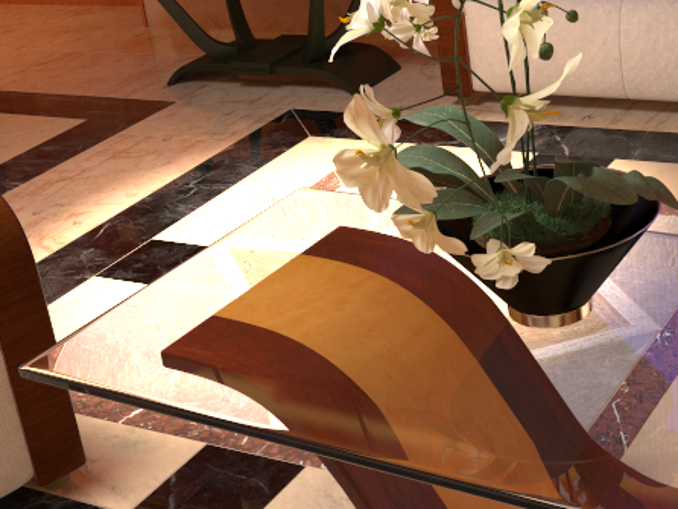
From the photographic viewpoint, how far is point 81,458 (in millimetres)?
2615

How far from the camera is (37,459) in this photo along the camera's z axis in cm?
256

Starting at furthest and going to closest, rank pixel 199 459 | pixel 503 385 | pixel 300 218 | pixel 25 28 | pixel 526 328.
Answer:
1. pixel 25 28
2. pixel 199 459
3. pixel 300 218
4. pixel 526 328
5. pixel 503 385

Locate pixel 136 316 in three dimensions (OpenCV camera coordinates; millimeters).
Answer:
(-318, 97, 2134)

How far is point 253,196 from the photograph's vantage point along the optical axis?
12.8ft

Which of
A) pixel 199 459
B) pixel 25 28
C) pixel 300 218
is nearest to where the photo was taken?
pixel 300 218

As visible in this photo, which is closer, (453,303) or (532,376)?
(532,376)

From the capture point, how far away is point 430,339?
75.7 inches

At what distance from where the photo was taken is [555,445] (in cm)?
163

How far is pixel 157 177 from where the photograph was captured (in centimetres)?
417

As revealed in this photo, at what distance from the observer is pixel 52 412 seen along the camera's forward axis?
2.55 meters

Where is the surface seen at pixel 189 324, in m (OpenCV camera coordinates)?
(-0.23, 0.11, 2.08)

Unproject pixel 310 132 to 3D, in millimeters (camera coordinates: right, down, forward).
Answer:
(-90, -393, 4340)

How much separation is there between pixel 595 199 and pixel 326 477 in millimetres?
946

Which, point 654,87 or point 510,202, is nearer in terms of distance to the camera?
point 510,202

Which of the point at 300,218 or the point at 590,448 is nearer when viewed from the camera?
the point at 590,448

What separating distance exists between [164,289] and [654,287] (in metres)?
0.79

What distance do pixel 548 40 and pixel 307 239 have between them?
6.48 ft

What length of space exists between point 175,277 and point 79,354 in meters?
0.26

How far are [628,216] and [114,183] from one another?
2.52 m

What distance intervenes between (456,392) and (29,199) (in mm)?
2636

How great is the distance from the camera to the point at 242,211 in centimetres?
380

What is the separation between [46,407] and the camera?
2.54 metres
